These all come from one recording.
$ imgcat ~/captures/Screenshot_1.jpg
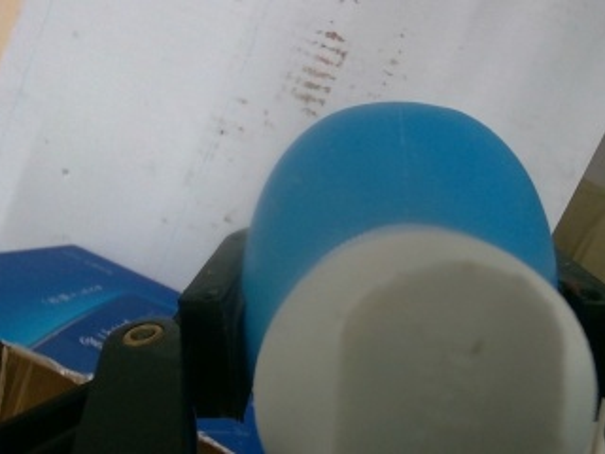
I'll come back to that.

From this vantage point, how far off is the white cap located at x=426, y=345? 2.1 inches
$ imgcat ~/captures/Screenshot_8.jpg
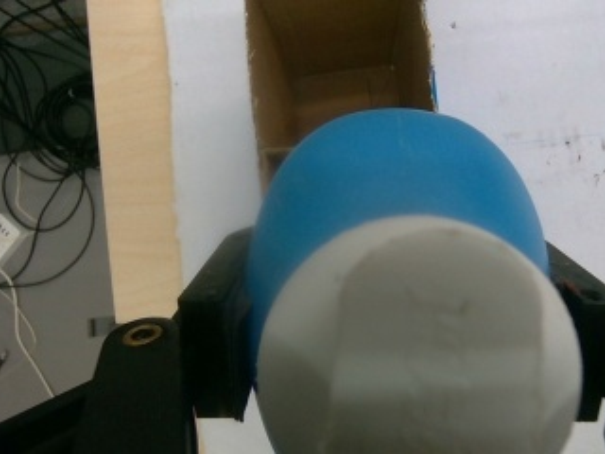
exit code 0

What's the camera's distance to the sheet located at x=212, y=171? 16.1 inches
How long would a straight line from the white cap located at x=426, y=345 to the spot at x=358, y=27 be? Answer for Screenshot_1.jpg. 13.4 inches
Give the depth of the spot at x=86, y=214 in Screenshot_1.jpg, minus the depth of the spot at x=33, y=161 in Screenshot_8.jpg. -31.4 inches
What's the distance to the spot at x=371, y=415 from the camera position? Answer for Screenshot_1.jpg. 2.1 inches
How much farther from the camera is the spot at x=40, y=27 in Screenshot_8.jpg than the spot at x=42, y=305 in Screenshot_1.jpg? 33.7 inches
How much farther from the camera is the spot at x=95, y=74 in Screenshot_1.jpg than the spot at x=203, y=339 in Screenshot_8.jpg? 11.9 inches
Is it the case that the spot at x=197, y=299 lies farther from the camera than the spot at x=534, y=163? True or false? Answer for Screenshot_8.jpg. false
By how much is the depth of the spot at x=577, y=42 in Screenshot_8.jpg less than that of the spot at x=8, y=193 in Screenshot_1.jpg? 2.1 inches
